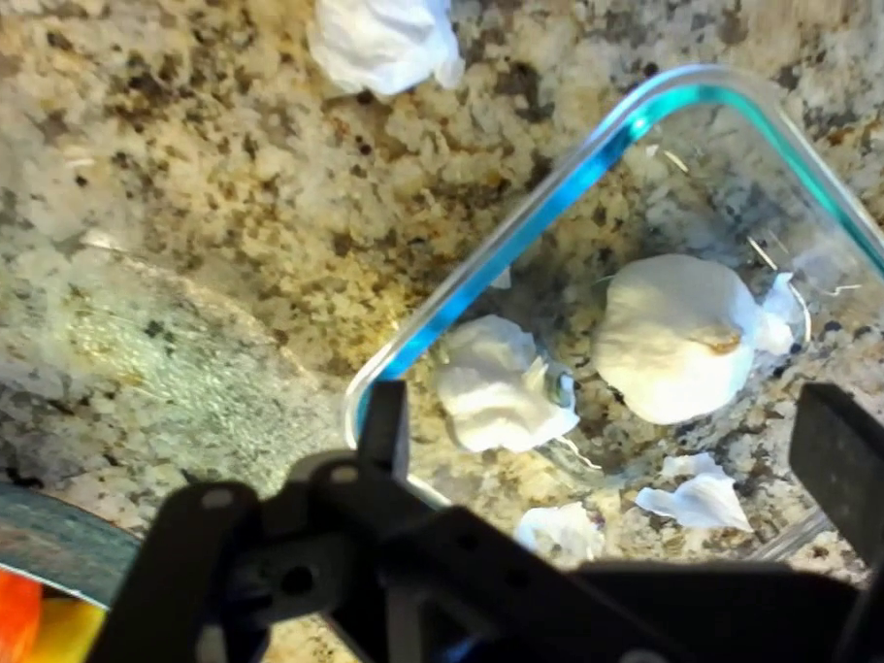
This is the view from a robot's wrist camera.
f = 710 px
For the garlic bulb at pixel 684,326, the width is 56 millimeters.
